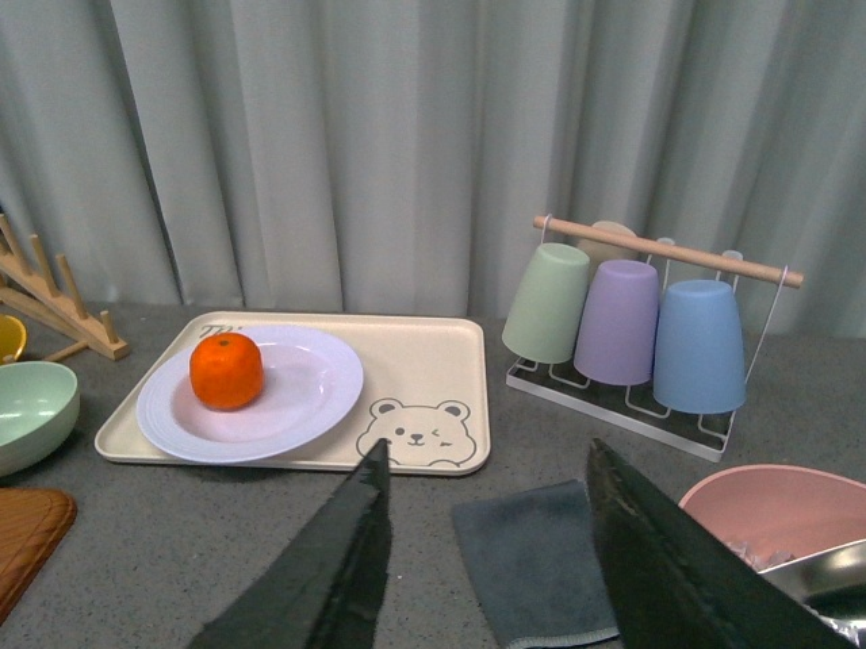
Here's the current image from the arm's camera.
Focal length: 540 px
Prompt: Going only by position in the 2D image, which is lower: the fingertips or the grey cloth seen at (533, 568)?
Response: The grey cloth seen at (533, 568).

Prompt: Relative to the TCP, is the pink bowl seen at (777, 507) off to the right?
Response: Yes.

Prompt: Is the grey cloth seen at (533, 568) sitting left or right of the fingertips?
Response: Right.

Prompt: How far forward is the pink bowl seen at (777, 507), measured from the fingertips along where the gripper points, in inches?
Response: 7.5 in.

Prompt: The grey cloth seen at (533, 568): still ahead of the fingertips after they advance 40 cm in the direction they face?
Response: No.

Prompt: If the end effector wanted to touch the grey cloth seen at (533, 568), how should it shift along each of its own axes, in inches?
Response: 2.6 in right / 11.3 in down / 7.2 in forward.

